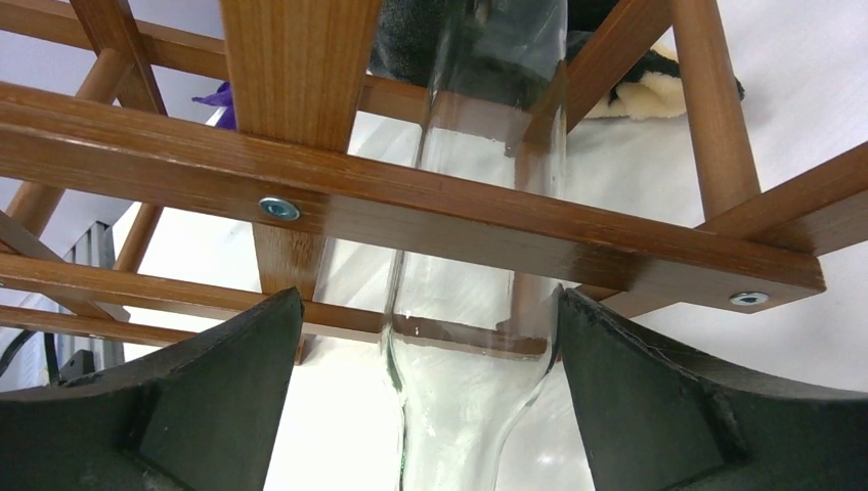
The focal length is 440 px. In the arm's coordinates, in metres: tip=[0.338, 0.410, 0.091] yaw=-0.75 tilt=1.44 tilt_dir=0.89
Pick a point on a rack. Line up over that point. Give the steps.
Rack: at (167, 163)
Going straight down, the gripper lands at: (427, 296)
Gap right in the picture ≈ -0.002 m
Gap up in the picture ≈ -0.011 m (measured parallel to the ground, though from here the point appears above the landing spot)
Picture right, in the arm's axes = (cos(yaw), sin(yaw)) = (cos(-0.75), sin(-0.75)) = (0.732, -0.682)
Picture up, in the arm's axes = (-sin(yaw), cos(yaw)) = (0.682, 0.732)
Move = gap right × picture right + gap up × picture up = -0.002 × (0.732, -0.682) + (-0.011) × (0.682, 0.732) = (-0.009, -0.007) m
New position = tip + move = (0.338, 0.410) + (-0.009, -0.007) = (0.329, 0.403) m
Distance to move = √((-0.009)² + (-0.007)²) = 0.011 m
Already lined up (within 0.02 m)? 0.011 < 0.02, so yes
